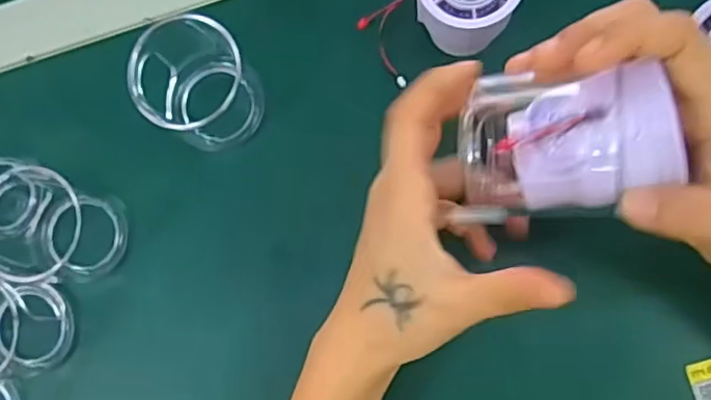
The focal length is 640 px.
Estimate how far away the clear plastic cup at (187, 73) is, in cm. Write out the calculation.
Edge pixels: (127, 86), (262, 87)
True size: about 7.3 cm
Size in the image = sqrt((262 - 127)^2 + (87 - 86)^2) = 135 px
Distance from the camera = focal length * true size / size in the image = 640 * 7.3 / 135 = 34.6 cm
